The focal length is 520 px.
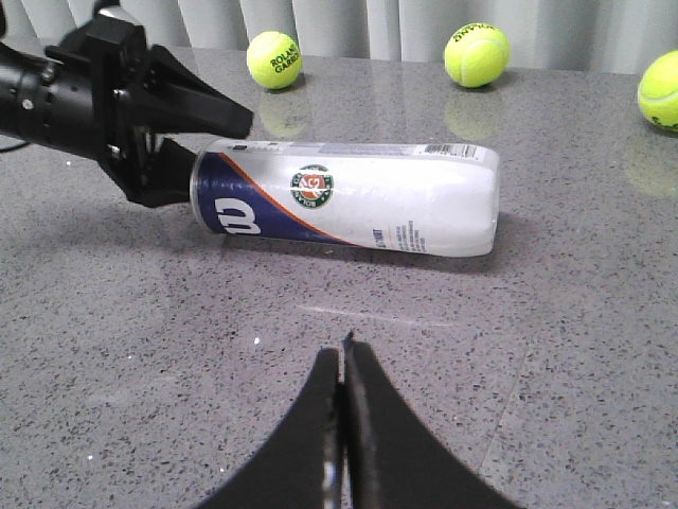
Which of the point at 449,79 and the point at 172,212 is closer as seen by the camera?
the point at 172,212

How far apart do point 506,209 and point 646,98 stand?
178mm

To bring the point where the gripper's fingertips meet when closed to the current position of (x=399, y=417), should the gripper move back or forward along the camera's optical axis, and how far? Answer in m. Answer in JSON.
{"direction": "back", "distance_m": 0.034}

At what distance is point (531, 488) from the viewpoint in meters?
0.233

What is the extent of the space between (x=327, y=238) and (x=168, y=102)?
0.132 metres

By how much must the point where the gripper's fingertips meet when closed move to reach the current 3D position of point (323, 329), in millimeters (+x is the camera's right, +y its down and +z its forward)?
(-10, 22, 207)

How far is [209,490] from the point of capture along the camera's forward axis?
9.83 inches

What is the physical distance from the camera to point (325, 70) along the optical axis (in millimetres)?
688

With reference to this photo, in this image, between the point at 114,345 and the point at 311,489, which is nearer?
the point at 311,489

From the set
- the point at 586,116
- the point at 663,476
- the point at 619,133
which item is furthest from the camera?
the point at 586,116

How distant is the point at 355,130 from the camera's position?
0.539m

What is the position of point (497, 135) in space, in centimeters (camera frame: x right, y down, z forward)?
(15.4, -10.2, 49.8)

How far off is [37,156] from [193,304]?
0.341 meters

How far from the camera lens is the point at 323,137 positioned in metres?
0.536

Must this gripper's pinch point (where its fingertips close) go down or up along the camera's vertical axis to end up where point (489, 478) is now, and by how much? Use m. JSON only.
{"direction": "down", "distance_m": 0.075}

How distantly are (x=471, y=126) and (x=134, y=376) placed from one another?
0.381 meters

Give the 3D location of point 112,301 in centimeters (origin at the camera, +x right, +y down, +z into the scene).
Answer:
(-15.6, 4.2, 36.8)

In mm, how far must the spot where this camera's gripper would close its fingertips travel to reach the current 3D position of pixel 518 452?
168

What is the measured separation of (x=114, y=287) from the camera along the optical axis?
0.380 meters

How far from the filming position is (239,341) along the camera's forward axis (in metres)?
0.323

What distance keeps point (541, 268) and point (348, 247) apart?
5.25 inches

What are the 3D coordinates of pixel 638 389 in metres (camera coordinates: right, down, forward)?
(0.153, 0.074, 0.266)

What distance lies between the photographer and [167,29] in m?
0.908

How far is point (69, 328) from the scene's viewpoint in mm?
351

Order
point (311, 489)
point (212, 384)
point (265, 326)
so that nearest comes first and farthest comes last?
1. point (311, 489)
2. point (212, 384)
3. point (265, 326)

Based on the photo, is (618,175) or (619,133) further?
(619,133)

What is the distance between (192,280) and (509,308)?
0.217m
